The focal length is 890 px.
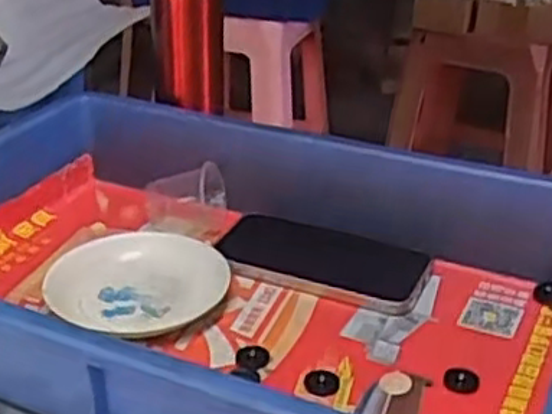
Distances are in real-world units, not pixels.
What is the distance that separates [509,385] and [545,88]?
3.984ft

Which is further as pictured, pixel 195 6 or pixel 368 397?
pixel 195 6

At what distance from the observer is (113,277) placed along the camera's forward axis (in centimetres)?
58.7

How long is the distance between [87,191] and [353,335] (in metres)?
0.27

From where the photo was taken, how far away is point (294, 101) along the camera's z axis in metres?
1.97

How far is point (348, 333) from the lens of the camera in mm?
547

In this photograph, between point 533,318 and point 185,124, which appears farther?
point 185,124

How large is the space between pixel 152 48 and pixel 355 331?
35.3cm

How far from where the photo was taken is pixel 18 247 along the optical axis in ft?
2.08

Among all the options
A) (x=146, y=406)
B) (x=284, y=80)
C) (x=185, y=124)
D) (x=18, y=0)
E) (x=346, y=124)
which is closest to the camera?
(x=146, y=406)

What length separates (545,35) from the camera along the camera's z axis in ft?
4.87

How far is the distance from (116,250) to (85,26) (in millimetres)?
306

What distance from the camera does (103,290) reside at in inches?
22.78

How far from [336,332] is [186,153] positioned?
0.20 m

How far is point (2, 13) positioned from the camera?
79.2cm

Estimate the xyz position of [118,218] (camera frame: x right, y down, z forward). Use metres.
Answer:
(-0.120, 0.009, 0.671)

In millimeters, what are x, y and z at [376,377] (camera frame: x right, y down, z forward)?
(58, 98, 511)

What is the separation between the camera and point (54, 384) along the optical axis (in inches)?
18.97

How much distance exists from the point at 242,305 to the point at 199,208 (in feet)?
0.39

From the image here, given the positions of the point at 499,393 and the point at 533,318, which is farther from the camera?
the point at 533,318

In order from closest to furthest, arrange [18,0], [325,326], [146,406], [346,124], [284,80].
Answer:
[146,406], [325,326], [18,0], [284,80], [346,124]

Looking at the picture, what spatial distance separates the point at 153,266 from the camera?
1.945 ft

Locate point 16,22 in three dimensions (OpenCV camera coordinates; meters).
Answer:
(-0.231, -0.164, 0.781)
